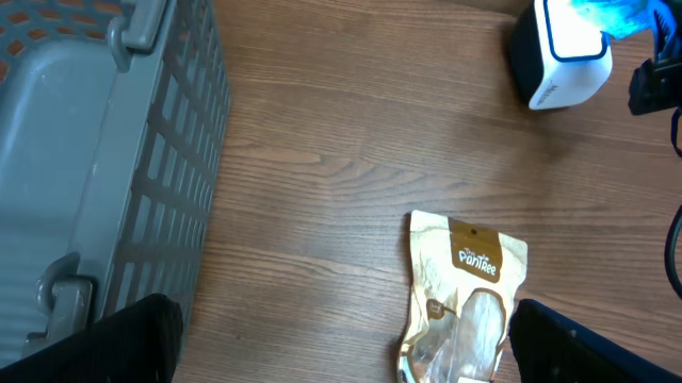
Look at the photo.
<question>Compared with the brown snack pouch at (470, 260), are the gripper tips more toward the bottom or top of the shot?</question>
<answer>Bottom</answer>
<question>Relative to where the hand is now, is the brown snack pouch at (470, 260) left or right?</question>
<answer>Right</answer>
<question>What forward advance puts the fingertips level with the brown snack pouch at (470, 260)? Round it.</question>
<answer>23 cm</answer>
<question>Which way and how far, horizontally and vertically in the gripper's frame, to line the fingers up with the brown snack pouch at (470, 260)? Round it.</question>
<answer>Right 14 cm, then down 16 cm</answer>
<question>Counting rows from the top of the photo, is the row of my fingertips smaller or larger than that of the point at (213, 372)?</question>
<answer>Smaller</answer>
